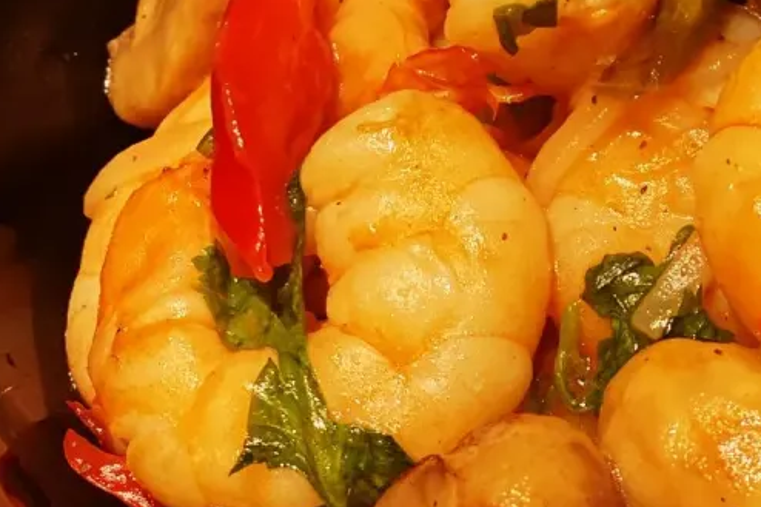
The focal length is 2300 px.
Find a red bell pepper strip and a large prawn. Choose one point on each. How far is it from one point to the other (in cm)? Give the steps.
Red bell pepper strip: at (273, 71), depth ≈ 25.9 cm
Large prawn: at (382, 304), depth ≈ 23.1 cm
Offset in the image plane ≈ 2.8 cm
Depth offset = 25.9 − 23.1 = 2.8 cm
Distance = √(offset in the image plane² + depth offset²) = √(2.8² + 2.8²) = 4.0 cm
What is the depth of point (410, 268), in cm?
23.1
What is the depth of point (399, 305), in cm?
23.0
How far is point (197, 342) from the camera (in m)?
0.238
